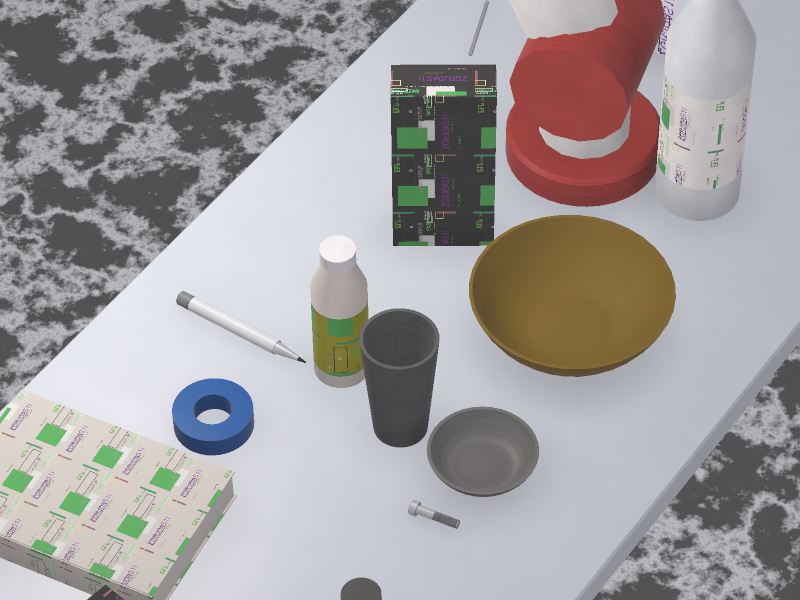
Give me the range from the camera to point [127, 14]. Report lengths in metres. Just the number. 3.72
camera to the marker at [235, 325] distance pls
Report lengths in metres. Just the number. 2.56
What depth does the camera see the bottle at [338, 313] at? Report lengths in metres. Just the number. 2.45
Find the depth of the bolt at [432, 514]. Report lengths in metres. Just the number. 2.42
Camera-to-cup at [399, 373] range? Report lengths in metres. Just the number. 2.39
Which is farther out, point [792, 451] or point [39, 490]? point [792, 451]
